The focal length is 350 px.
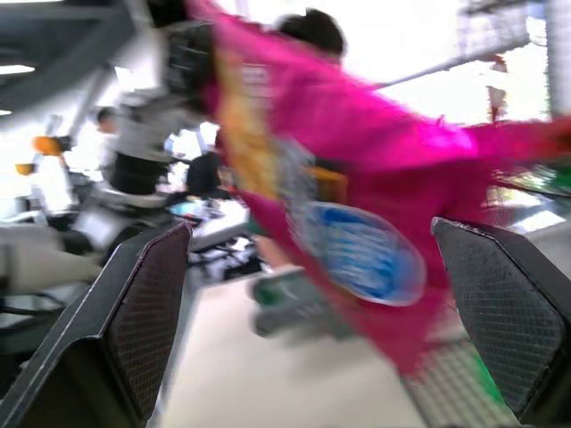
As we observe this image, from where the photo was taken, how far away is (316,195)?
168 millimetres

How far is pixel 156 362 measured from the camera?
0.073 m

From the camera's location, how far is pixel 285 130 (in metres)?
0.173

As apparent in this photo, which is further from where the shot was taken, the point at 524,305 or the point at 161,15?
the point at 161,15

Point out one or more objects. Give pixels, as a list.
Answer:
- bag (357, 168)

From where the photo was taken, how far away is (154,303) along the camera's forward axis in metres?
0.073

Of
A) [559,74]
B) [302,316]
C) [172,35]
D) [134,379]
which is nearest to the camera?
[134,379]

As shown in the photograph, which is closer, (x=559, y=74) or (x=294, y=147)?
(x=294, y=147)

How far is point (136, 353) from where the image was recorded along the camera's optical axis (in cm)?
6.5

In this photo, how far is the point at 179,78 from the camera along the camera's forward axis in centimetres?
25.3

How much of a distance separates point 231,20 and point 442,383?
0.357 metres

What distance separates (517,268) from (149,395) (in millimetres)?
76

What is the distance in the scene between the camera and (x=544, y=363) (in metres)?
0.061

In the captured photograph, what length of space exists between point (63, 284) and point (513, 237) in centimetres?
36.9

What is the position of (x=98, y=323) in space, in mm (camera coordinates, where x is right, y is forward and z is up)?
(-30, 58, -18)

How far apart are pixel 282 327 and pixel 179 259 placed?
39.6cm

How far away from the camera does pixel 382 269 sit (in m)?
0.151

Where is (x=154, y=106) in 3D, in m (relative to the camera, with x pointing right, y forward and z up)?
(-0.105, 0.294, 0.090)
